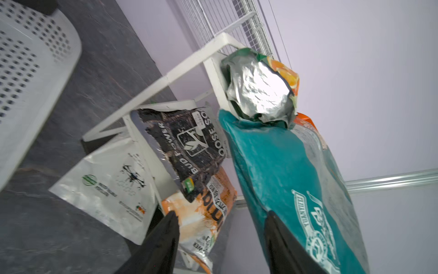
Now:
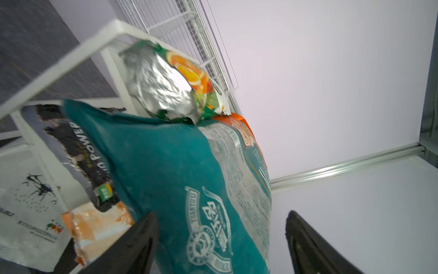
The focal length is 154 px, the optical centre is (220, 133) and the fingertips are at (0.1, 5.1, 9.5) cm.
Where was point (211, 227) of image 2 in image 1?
[322, 233]
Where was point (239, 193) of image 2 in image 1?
[330, 200]
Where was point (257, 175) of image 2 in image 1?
[338, 180]
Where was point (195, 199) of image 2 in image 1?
[302, 203]
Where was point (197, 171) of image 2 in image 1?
[299, 175]
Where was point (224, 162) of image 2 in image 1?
[317, 167]
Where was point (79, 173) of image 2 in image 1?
[170, 167]
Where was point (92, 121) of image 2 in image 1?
[230, 128]
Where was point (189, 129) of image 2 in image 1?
[285, 132]
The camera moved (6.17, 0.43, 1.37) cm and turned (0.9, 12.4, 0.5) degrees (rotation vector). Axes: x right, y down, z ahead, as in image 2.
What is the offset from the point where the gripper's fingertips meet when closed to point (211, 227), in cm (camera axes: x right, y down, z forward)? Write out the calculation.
Same point in image 1: (322, 233)
Lens distortion: small
Without the rotation = (322, 233) rotated by (-0.9, -12.4, -0.5) degrees = (281, 225)
Shift in x = 281 - 211 = 70 px
Pixels from centre = 281 - 220 = 61 px
Depth = (focal length * move right - pixels from centre * move ahead) / shift = (154 * 6.17 - 61 * 1.37) / 70 = (950.18 - 83.57) / 70 = 866.61 / 70 = 12.4 cm
Right of the camera ≈ -0.7 cm
Down from the camera ≈ 7.1 cm
Offset = (right, down, depth) - fingertips = (-0.7, 7.1, 12.4) - (0.1, 5.1, 9.5) = (-0.8, 2.0, 2.9) cm
Would closing now pinch that exact spot? no
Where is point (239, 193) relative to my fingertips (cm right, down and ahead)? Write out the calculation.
Same point in image 1: (330, 200)
Lens distortion: small
Without the rotation = (330, 200) rotated by (-0.9, -12.4, -0.5) degrees = (287, 194)
Shift in x = 287 - 239 = 48 px
Pixels from centre = 287 - 220 = 67 px
Depth = (focal length * move right - pixels from centre * move ahead) / shift = (154 * 6.17 - 67 * 1.37) / 48 = (950.18 - 91.79) / 48 = 858.39 / 48 = 17.9 cm
Right of the camera ≈ 2.3 cm
Down from the camera ≈ 6.5 cm
Offset = (right, down, depth) - fingertips = (2.3, 6.5, 17.9) - (0.1, 5.1, 9.5) = (2.2, 1.4, 8.4) cm
Would closing now pinch that exact spot? no
